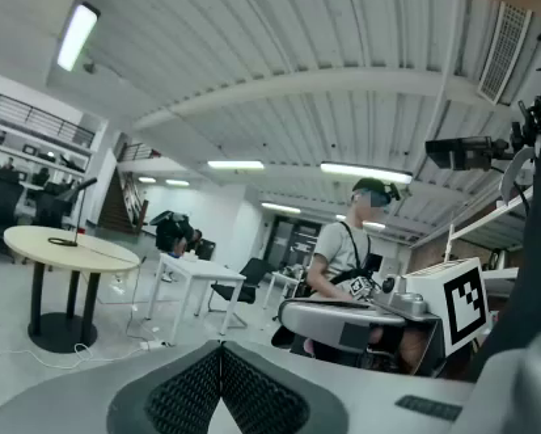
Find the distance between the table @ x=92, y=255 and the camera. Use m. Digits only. 0.90
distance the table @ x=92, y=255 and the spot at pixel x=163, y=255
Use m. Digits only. 0.86
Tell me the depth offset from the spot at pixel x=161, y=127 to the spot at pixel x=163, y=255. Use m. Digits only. -1.74
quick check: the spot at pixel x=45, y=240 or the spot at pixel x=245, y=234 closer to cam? spot at pixel x=45, y=240
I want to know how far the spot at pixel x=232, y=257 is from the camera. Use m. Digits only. 5.57
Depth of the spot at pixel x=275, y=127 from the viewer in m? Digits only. 2.91
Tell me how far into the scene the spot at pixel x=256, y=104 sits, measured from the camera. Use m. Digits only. 2.48
